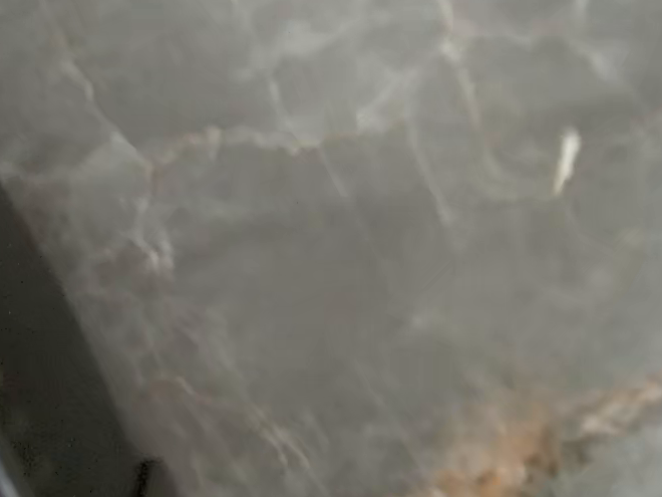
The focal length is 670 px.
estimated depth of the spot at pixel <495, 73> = 0.09 metres
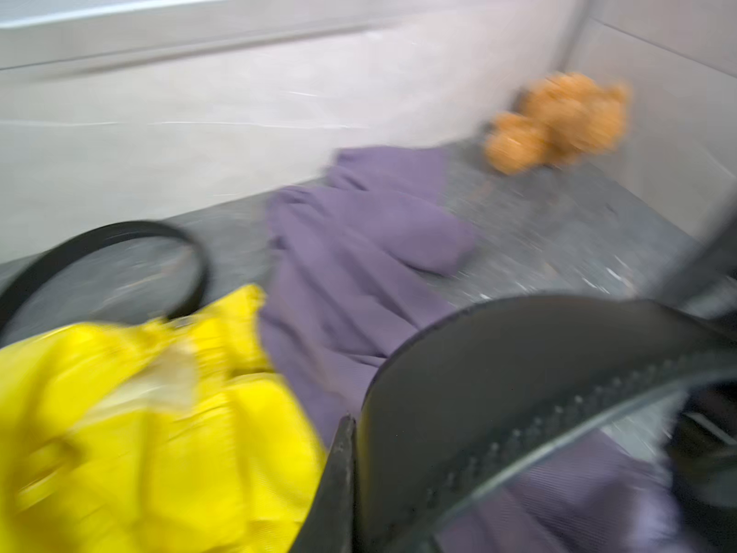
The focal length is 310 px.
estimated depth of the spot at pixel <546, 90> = 0.60 metres
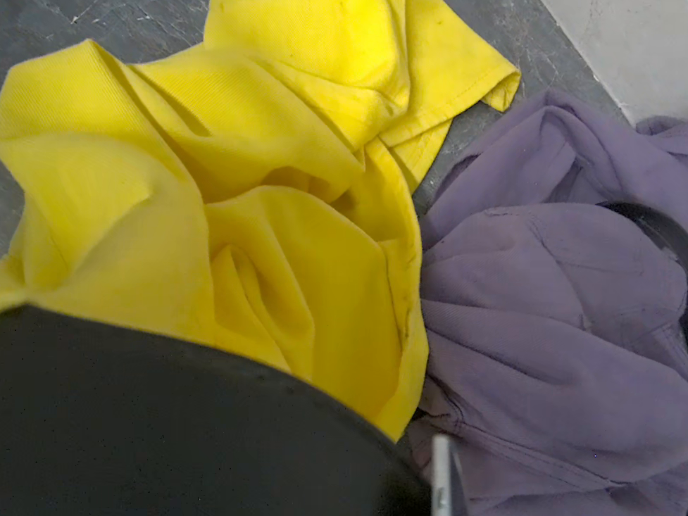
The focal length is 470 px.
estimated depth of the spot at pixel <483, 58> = 0.43 metres
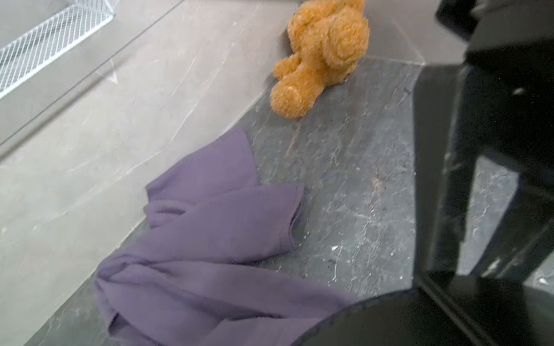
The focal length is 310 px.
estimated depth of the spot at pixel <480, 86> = 0.07 metres
